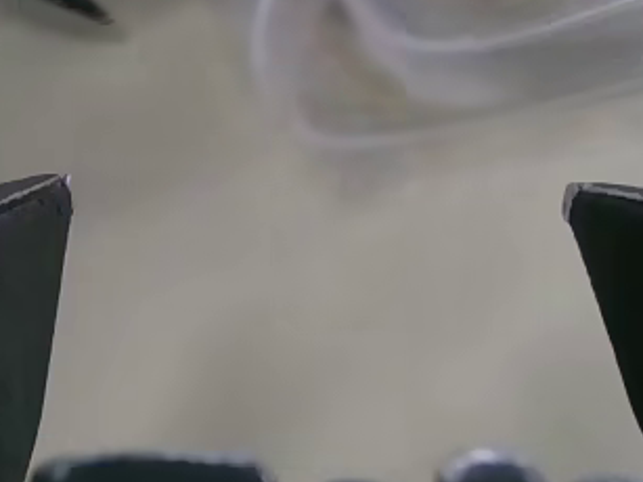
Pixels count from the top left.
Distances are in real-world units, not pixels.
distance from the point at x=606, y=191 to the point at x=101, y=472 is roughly 2.6 inches
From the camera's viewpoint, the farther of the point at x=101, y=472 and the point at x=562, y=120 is the point at x=562, y=120.
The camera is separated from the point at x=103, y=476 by 2.1 inches.
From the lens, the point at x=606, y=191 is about 3.8 inches away.
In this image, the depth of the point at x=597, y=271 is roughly 4.0 inches.
